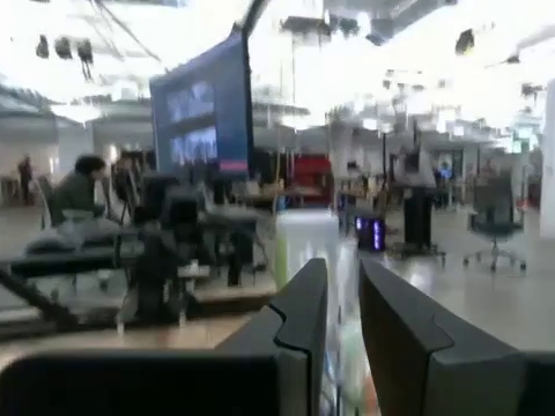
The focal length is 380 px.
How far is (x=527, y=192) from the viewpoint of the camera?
5.163 m

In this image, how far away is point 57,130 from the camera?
4.795m

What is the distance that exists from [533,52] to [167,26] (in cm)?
462.3

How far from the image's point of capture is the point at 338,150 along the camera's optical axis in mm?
5340

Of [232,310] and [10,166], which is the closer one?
[232,310]

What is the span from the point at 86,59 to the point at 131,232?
4.964m

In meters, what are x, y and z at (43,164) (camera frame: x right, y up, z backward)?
(-2.848, 0.530, -4.791)

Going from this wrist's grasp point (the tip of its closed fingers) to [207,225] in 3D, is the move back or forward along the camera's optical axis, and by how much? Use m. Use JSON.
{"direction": "forward", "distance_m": 0.505}

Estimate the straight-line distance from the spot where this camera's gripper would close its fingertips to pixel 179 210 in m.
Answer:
0.499

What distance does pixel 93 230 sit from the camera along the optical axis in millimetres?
1258

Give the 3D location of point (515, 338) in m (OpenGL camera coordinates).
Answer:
(1.638, -0.897, -2.442)

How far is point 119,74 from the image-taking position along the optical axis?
4.702 m

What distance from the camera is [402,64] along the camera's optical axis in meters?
5.011

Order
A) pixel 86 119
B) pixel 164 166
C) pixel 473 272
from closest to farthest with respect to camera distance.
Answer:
pixel 164 166, pixel 473 272, pixel 86 119

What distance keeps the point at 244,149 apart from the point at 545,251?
539.7 cm

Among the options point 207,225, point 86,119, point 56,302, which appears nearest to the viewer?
point 207,225

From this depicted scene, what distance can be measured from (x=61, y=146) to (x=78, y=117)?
16.08 inches

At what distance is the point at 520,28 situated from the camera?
434.8 cm

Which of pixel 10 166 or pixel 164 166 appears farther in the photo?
pixel 10 166

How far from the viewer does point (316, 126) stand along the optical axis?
5.293 metres

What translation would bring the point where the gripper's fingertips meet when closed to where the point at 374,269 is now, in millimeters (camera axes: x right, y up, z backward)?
(5, 3, 16)

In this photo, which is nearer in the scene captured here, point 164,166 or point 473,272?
point 164,166

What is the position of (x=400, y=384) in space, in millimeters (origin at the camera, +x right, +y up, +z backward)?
(23, -33, -68)

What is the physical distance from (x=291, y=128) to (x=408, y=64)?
183.3cm

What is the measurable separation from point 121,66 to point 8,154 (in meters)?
1.708

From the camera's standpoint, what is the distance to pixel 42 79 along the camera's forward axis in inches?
184.35

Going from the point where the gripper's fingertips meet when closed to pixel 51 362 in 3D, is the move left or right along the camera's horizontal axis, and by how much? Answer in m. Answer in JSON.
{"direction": "left", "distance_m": 0.040}
